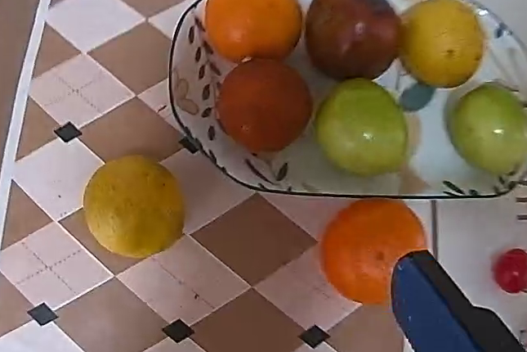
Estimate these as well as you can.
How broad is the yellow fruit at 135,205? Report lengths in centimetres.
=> Roughly 5.6 cm.
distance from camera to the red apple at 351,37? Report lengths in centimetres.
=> Looks like 28.8 cm.
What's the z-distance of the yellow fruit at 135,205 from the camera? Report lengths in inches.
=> Roughly 10.2 in from the viewpoint.
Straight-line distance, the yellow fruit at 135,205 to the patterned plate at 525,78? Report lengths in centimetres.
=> 30.1 cm or so.
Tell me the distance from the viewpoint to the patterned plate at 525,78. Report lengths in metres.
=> About 0.320 m from the camera.
